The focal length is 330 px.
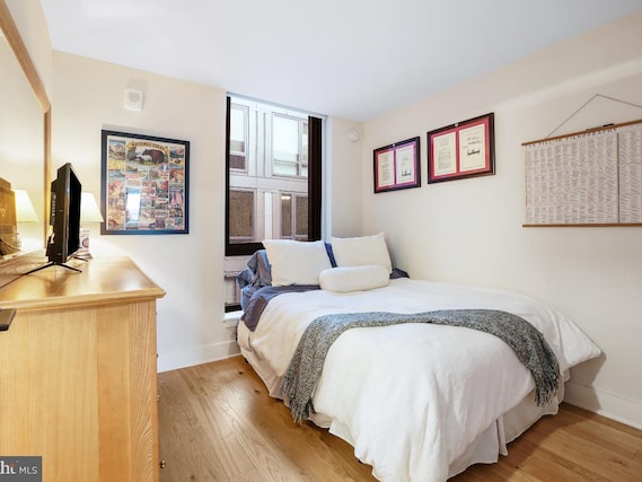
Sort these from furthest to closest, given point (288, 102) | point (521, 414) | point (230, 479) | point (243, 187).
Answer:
point (243, 187), point (288, 102), point (521, 414), point (230, 479)

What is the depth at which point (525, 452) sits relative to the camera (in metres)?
1.63

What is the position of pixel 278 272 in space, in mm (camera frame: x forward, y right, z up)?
(2637, -345, -254)

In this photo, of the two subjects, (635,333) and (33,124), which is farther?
(635,333)

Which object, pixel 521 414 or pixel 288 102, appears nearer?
pixel 521 414

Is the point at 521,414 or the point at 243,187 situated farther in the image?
the point at 243,187

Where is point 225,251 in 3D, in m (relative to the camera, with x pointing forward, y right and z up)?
(3.13, -0.91, -0.10)

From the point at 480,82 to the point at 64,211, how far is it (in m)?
2.87

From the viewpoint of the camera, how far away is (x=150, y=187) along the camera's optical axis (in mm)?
2577

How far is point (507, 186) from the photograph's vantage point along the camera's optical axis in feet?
7.95

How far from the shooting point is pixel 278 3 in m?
1.81

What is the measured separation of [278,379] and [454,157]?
2.24 metres

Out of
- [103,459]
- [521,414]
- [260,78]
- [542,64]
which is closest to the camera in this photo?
[103,459]

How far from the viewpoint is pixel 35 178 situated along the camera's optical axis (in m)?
1.58

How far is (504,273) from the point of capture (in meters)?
2.43

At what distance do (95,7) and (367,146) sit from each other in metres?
2.58

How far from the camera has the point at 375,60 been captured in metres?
2.40

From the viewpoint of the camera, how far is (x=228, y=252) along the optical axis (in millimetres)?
3317

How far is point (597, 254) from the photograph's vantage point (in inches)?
78.5

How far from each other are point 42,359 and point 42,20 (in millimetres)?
2083

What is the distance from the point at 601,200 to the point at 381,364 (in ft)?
5.78

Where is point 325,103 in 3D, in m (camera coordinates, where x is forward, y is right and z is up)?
(3.17, 0.04, 1.34)

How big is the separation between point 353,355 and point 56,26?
2599mm
